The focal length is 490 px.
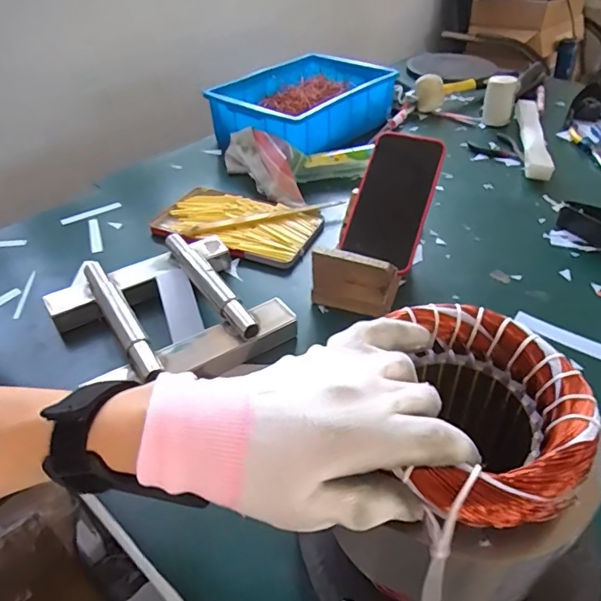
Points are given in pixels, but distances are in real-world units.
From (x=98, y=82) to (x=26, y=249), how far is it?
0.71m

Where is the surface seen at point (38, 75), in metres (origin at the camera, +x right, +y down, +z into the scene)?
(-0.558, -0.478, 1.054)

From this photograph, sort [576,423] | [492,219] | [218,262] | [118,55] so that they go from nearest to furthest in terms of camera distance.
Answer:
[576,423], [218,262], [492,219], [118,55]

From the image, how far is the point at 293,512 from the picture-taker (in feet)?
0.71

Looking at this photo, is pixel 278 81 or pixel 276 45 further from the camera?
pixel 276 45

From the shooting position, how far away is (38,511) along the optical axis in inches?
26.66

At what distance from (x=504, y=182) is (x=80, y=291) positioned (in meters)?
0.59

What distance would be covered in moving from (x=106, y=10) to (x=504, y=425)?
4.142ft

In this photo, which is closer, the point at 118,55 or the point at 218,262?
the point at 218,262

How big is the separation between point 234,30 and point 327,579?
1519 millimetres

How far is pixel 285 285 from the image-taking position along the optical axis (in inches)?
21.88

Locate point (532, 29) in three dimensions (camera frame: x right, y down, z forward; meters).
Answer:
(0.746, -0.871, 1.591)

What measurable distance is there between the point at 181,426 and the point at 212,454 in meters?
0.02

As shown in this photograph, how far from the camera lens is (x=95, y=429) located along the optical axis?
0.763 feet

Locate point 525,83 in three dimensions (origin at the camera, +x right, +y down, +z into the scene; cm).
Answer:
(43.8, -42.3, 96.5)

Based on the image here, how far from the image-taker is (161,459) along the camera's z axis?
22.5cm

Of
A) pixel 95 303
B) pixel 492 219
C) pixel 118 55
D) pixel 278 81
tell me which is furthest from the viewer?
pixel 118 55

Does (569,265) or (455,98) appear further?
(455,98)

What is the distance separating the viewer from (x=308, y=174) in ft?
2.35

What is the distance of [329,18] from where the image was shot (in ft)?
5.42

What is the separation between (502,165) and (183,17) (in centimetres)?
100.2

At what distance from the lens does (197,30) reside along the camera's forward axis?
4.547ft

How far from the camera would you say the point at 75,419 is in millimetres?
228
